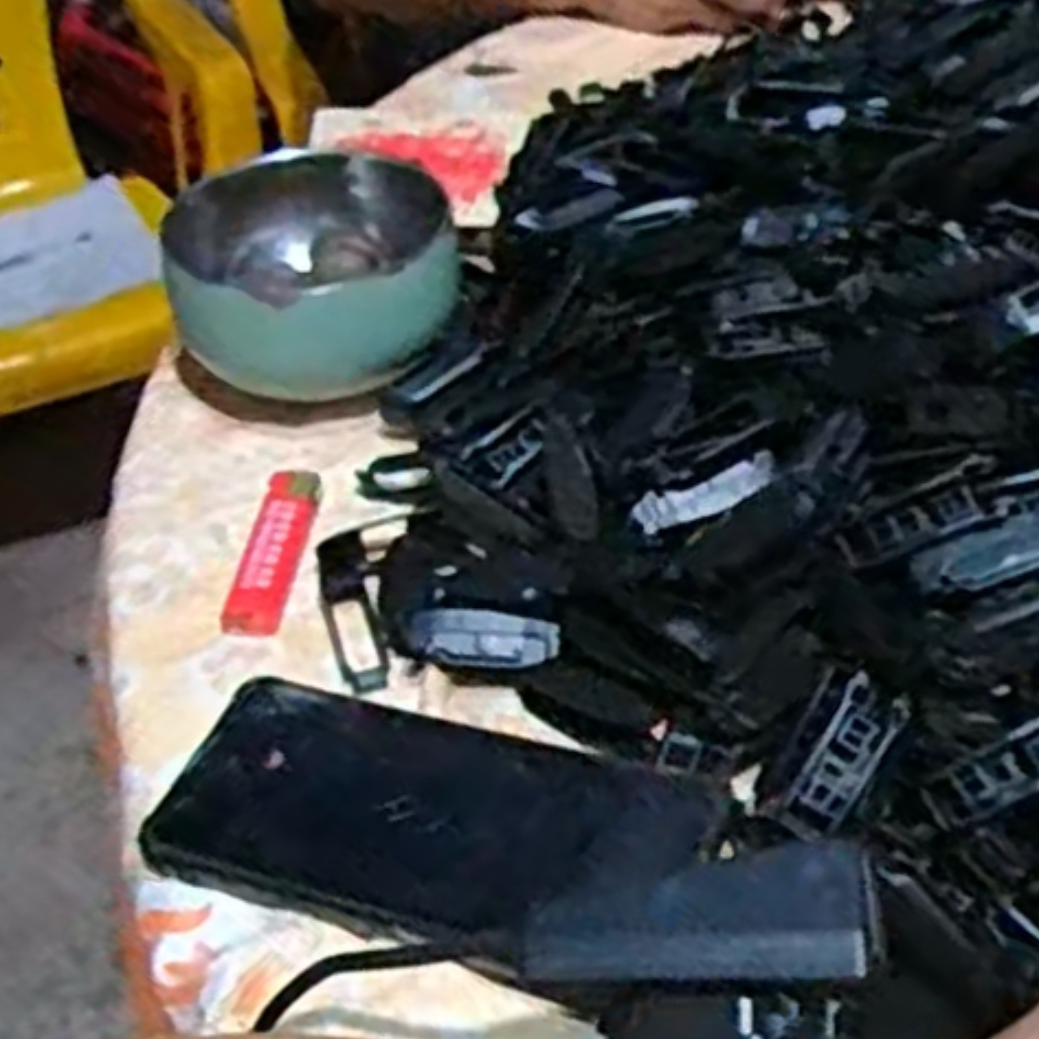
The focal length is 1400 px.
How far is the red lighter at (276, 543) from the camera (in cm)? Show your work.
Opposite edges: (302, 471), (244, 636)
Real size across the view ≈ 6.5 cm
Size in the image = √((302 - 244)² + (636 - 471)²) = 175 px
Depth = focal length × real size / size in the image = 1400 × 6.5 / 175 = 52.0 cm
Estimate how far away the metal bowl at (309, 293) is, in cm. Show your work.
Opposite edges: (162, 277), (462, 277)
Real size across the view ≈ 12.6 cm
Size in the image = 462 - 162 = 300 px
Depth = focal length × real size / size in the image = 1400 × 12.6 / 300 = 58.8 cm
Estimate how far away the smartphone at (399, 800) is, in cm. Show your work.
Opposite edges: (202, 740), (700, 859)
Real size across the view ≈ 15.4 cm
Size in the image = √((700 - 202)² + (859 - 740)²) = 512 px
Depth = focal length × real size / size in the image = 1400 × 15.4 / 512 = 42.1 cm
